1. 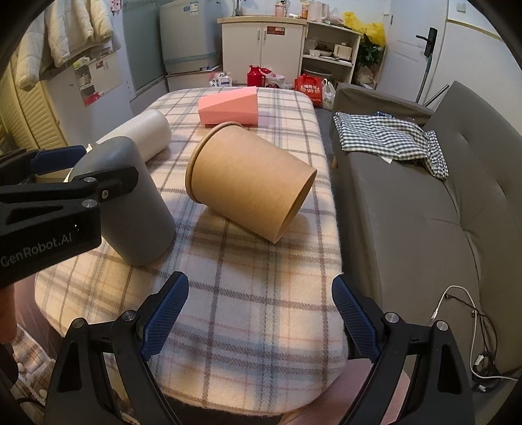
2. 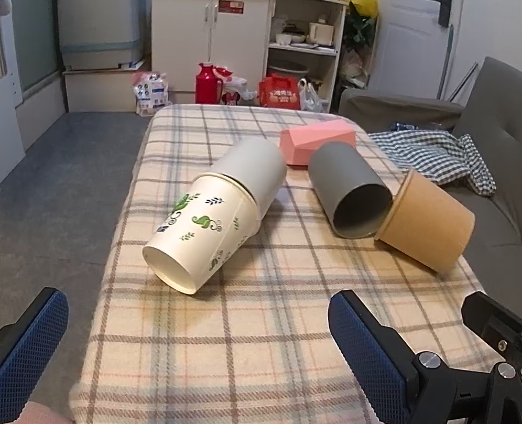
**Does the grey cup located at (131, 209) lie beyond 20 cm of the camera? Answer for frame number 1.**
No

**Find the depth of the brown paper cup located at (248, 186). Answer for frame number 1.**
Roughly 14.5 cm

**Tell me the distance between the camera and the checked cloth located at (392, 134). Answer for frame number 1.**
Roughly 65.4 cm

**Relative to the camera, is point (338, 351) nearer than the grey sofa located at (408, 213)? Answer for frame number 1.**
Yes

